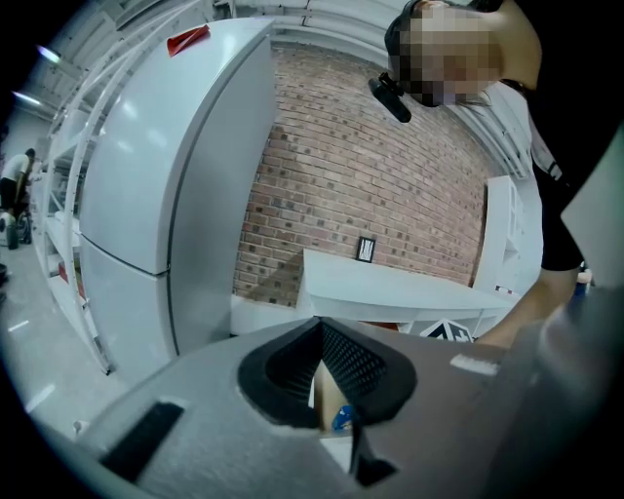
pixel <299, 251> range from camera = 85.8 centimeters
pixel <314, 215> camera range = 84.5 centimeters
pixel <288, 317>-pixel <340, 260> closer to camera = pixel <340, 260>
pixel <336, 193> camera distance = 84.6 centimeters
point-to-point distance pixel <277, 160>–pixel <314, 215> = 40.1 centimeters
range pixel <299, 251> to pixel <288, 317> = 43.6 centimeters
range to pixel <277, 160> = 78.0 centimeters
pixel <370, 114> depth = 80.6 centimeters
